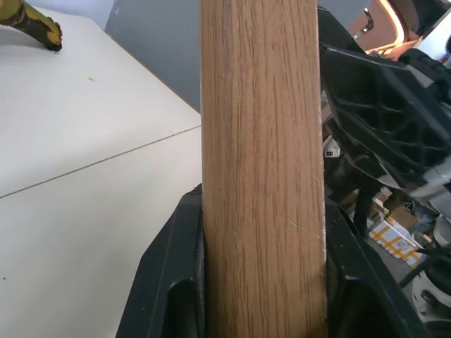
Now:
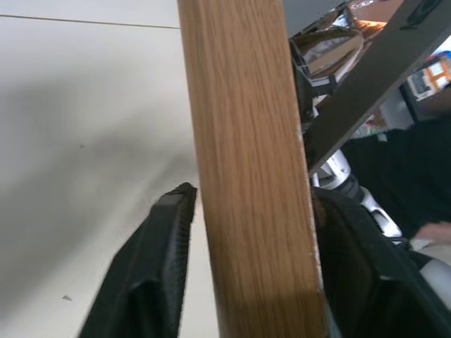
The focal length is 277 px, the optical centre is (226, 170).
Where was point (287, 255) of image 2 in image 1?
moved
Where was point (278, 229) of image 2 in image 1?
moved
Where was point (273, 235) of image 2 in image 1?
moved
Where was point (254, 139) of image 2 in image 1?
moved
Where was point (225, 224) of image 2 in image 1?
moved
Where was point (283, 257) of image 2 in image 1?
moved
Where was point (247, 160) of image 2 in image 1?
moved
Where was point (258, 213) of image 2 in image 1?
moved
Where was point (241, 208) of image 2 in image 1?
moved
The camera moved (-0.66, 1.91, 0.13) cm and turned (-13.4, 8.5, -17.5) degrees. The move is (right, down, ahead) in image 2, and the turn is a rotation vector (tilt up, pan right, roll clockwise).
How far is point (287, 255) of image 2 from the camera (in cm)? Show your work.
Same point in image 1: it moved, so can't triangulate
Depth ≈ 7.3 cm
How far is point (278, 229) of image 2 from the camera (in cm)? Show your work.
Same point in image 1: it moved, so can't triangulate
Depth ≈ 7.5 cm
